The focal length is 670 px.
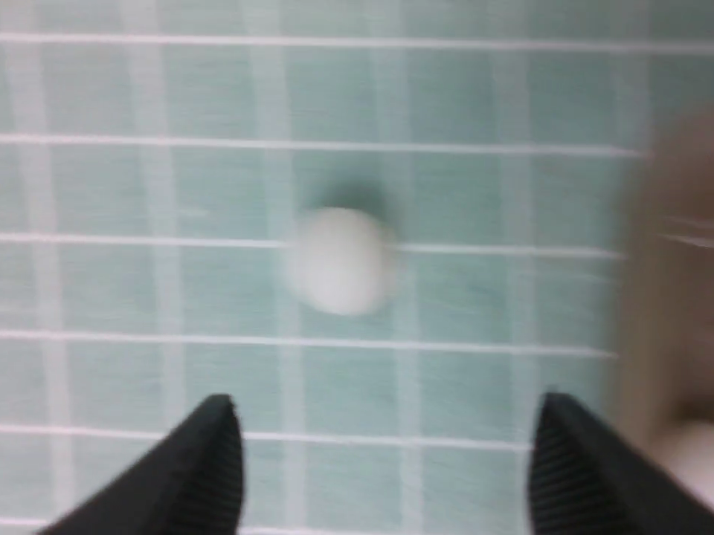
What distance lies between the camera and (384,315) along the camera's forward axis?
267mm

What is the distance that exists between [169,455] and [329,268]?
0.559ft

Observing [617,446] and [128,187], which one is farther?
[128,187]

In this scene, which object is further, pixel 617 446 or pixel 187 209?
pixel 187 209

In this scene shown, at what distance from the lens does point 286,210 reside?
0.875 feet

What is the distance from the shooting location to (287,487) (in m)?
0.27

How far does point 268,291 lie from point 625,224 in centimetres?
14.4

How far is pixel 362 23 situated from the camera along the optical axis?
262 mm

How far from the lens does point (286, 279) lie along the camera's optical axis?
10.55 inches

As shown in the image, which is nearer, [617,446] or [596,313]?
[617,446]

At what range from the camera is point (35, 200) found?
10.58 inches

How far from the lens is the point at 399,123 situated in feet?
0.87

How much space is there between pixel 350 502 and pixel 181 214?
0.440 feet

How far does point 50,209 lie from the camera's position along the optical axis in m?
0.27

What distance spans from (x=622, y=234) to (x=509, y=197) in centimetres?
4.7

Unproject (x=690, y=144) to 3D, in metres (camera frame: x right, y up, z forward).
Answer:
(0.131, 0.048, 0.261)

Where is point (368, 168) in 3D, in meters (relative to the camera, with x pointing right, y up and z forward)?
(0.005, 0.039, 0.265)

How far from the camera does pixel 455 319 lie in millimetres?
267

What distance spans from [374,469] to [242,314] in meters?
0.08

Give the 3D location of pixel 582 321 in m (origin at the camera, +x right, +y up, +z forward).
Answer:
(0.090, -0.021, 0.265)
